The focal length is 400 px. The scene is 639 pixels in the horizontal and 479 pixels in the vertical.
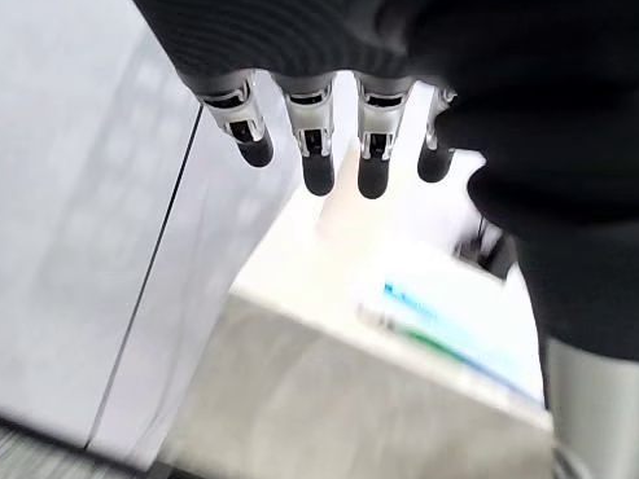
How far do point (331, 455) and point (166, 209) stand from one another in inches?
20.94

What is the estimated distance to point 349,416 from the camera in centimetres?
31.9

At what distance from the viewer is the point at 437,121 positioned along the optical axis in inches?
2.88

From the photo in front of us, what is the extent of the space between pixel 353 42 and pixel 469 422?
334mm

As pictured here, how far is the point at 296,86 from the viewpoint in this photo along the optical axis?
0.373 feet

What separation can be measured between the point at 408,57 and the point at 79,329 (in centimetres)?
83.6

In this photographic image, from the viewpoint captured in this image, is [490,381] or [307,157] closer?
[307,157]

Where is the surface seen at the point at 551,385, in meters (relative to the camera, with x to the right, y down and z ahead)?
(0.045, 0.029, 0.074)

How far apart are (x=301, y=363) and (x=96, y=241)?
563 mm

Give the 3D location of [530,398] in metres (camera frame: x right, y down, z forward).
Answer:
(0.176, 0.133, 0.316)

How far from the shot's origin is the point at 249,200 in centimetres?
71.8

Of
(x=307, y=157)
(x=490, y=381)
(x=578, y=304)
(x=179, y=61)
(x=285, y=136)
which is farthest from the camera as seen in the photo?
(x=285, y=136)

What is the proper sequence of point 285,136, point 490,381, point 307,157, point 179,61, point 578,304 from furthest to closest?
point 285,136, point 490,381, point 307,157, point 179,61, point 578,304

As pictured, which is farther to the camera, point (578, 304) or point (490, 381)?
point (490, 381)

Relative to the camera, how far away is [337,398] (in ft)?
1.037

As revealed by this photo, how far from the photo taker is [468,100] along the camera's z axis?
0.200 feet

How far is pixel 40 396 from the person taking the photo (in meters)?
0.767

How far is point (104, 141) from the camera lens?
0.693m

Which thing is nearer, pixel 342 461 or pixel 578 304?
pixel 578 304

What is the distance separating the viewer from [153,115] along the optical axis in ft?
2.253

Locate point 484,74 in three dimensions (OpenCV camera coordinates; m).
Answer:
(0.023, -0.024, 0.055)

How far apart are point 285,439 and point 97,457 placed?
669mm

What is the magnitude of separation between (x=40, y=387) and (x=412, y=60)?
92.6 centimetres
